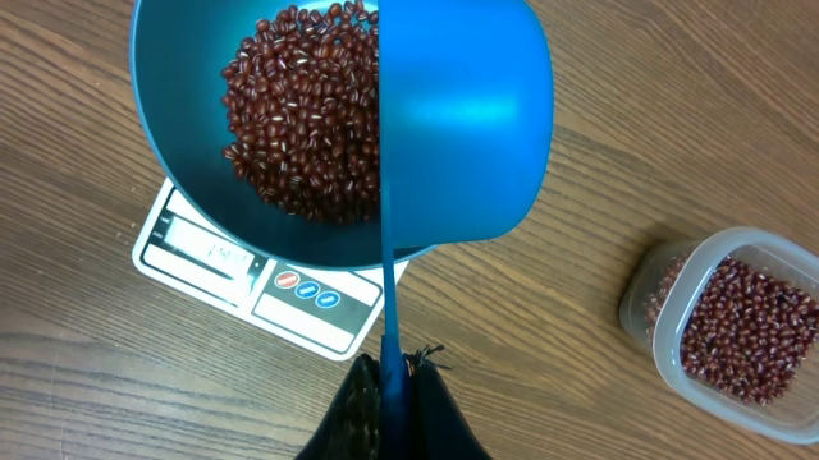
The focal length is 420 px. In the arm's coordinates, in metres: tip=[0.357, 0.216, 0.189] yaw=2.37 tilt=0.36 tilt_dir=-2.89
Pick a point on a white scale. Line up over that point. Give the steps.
White scale: pixel (316, 307)
Going straight down, the gripper lands at: (405, 380)
Gap right in the picture: about -0.026 m
Gap up in the picture: about -0.038 m (as if seen from straight overhead; perspective puts the point's pixel above the landing spot)
Picture right, in the arm's axes = (cos(yaw), sin(yaw)) = (cos(2.37), sin(2.37)) = (-0.717, 0.697)
Picture up, in the arm's axes = (-sin(yaw), cos(yaw)) = (-0.697, -0.717)
Move = gap right * picture right + gap up * picture up = -0.026 * (-0.717, 0.697) + (-0.038) * (-0.697, -0.717) = (0.045, 0.009) m
Goal = tip + move = (0.357, 0.216) + (0.045, 0.009) = (0.402, 0.225) m
Length of the move = sqrt(0.045^2 + 0.009^2) = 0.046 m
Lined up to begin with (within 0.02 m)? 0.046 >= 0.02, so no
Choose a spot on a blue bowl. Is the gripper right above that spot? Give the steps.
Blue bowl: pixel (188, 32)
Going straight down, the gripper lands at: (405, 380)
Gap right in the picture: about -0.078 m
Gap up in the picture: about 0.112 m
Picture right, in the arm's axes = (cos(yaw), sin(yaw)) = (cos(2.37), sin(2.37)) = (-0.717, 0.697)
Picture up, in the arm's axes = (-sin(yaw), cos(yaw)) = (-0.697, -0.717)
Move = gap right * picture right + gap up * picture up = -0.078 * (-0.717, 0.697) + 0.112 * (-0.697, -0.717) = (-0.022, -0.135) m
Goal = tip + move = (0.357, 0.216) + (-0.022, -0.135) = (0.335, 0.081) m
Length of the move = sqrt((-0.022)^2 + (-0.135)^2) = 0.137 m
Lined up (within 0.02 m)? 0.137 >= 0.02, so no
